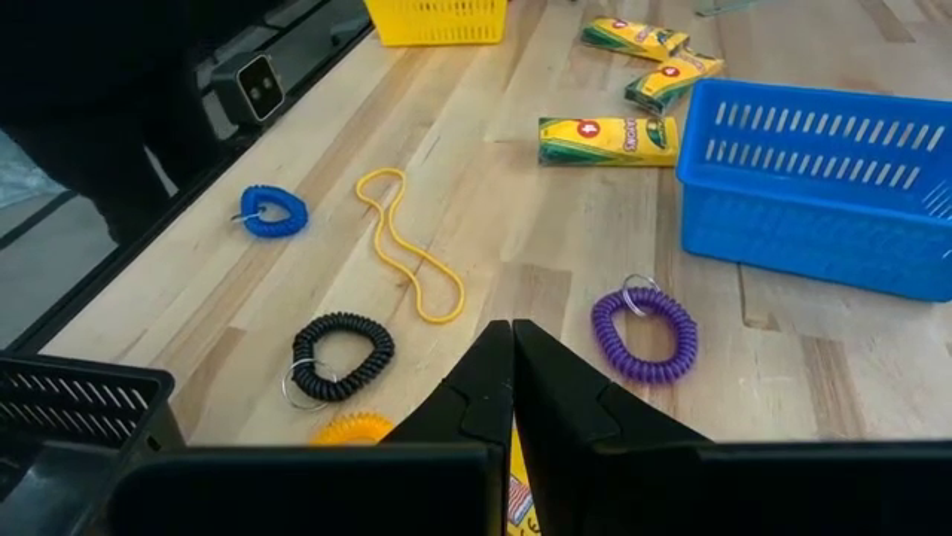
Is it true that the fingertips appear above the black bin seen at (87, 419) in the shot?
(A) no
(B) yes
(B) yes
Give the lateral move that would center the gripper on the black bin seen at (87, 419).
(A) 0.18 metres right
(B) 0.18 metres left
(B) 0.18 metres left
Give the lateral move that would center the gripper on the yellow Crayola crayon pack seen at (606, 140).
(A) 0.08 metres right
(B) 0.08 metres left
(A) 0.08 metres right
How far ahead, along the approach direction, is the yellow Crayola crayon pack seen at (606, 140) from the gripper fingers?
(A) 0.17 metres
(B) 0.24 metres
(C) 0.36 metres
(B) 0.24 metres
